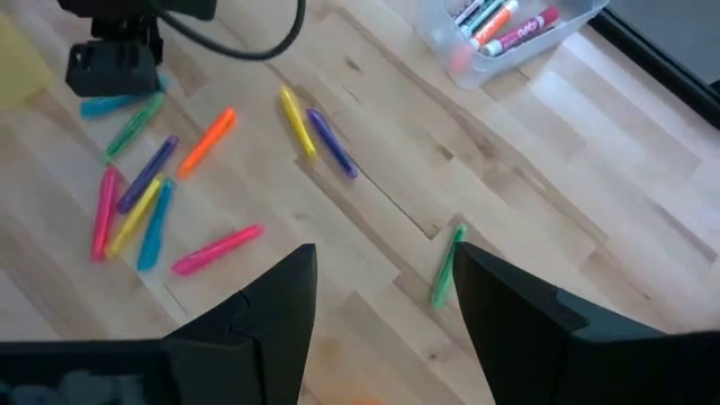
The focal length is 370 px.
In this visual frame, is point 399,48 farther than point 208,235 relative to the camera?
Yes

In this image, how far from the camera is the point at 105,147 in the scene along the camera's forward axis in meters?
0.358

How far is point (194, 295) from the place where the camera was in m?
0.328

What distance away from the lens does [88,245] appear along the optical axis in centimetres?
33.1

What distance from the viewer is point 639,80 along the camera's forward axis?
445 millimetres

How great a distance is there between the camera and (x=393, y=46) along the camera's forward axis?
16.76 inches

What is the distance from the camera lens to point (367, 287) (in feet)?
1.133

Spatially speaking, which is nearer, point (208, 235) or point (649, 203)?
point (208, 235)

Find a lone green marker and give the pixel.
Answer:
(447, 268)

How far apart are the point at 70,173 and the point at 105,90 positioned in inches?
4.87

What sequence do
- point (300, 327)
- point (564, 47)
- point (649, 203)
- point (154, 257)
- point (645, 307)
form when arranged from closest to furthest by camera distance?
point (300, 327), point (154, 257), point (645, 307), point (649, 203), point (564, 47)

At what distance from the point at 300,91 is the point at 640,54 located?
0.416 m

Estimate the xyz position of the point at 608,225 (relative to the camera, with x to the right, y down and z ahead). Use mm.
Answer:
(265, 26, 385)

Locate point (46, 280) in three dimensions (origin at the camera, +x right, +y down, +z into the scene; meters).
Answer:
(-0.274, 0.070, 0.319)

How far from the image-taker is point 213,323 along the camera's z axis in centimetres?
6.2

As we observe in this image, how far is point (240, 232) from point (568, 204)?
33.9 cm

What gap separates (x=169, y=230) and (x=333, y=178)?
163 millimetres

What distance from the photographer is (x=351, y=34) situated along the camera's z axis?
424 millimetres
